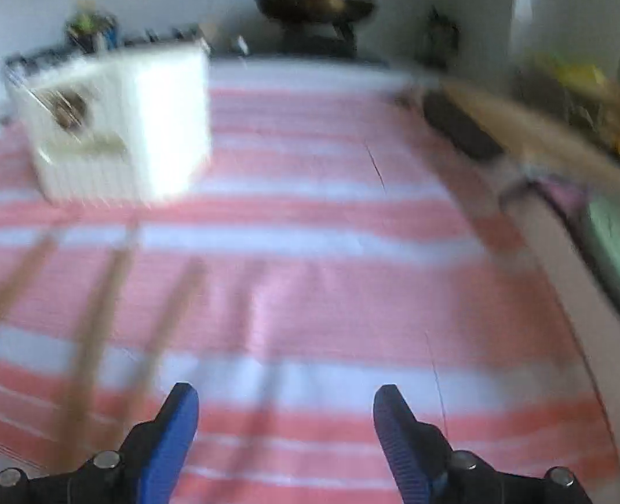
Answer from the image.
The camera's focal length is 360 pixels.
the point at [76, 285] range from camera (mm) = 203
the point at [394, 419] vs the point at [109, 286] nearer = point at [394, 419]
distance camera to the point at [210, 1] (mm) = 966
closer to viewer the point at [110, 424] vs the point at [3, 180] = point at [110, 424]
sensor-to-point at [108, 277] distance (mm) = 211
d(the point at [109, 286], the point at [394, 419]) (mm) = 195
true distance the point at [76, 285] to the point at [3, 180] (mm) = 305
